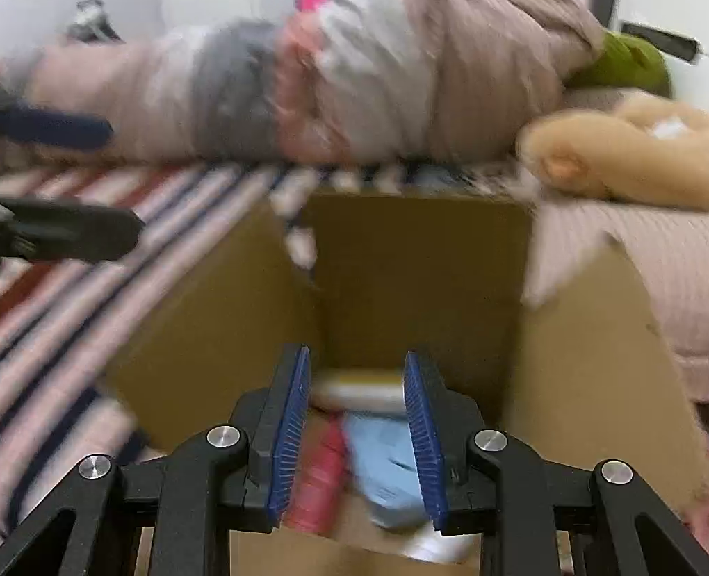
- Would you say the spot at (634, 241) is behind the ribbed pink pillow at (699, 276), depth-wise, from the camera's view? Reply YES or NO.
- YES
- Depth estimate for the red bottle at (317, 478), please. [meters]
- About 0.23 m from the camera.
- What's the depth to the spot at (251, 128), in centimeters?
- Maybe 64 cm.
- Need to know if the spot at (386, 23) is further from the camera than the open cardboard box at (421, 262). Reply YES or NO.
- YES
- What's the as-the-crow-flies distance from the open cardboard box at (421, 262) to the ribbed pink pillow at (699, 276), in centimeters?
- Best guess: 24 cm.
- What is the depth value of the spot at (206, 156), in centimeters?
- Roughly 70 cm from the viewpoint.
